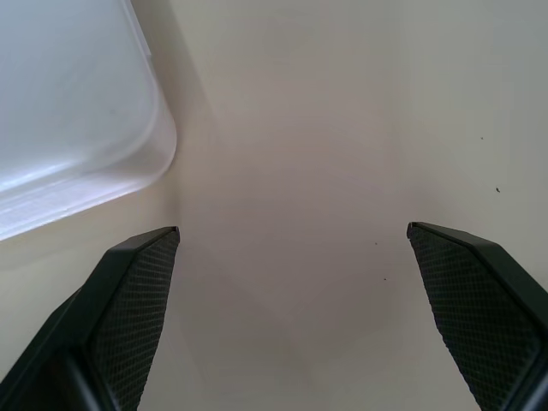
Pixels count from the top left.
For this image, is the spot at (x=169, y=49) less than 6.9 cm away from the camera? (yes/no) No
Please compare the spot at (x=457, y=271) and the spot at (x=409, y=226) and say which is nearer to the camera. The spot at (x=457, y=271).
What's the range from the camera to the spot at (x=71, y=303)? Looks like 6.1 cm.
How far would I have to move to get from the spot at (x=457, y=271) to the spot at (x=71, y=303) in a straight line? The distance is about 8.0 cm.
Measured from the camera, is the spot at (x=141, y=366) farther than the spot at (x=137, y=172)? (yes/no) No
